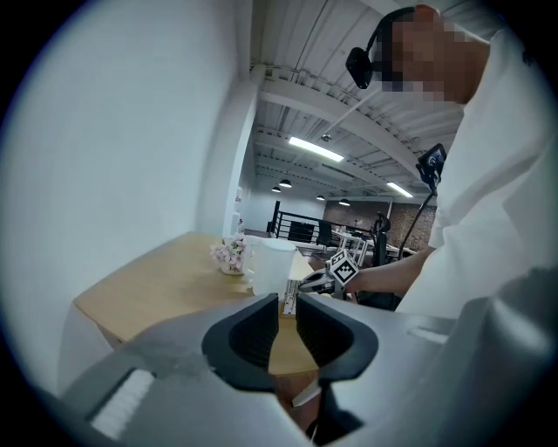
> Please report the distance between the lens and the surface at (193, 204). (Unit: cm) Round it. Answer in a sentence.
The surface at (193, 204) has a depth from the camera of 102 centimetres.
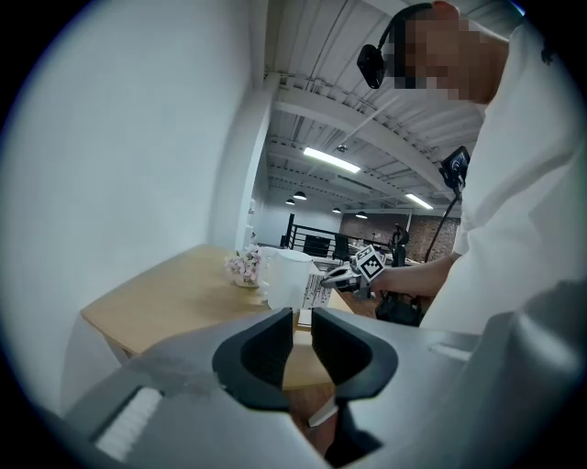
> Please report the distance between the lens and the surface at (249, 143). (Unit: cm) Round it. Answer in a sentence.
The surface at (249, 143) has a depth from the camera of 122 centimetres.
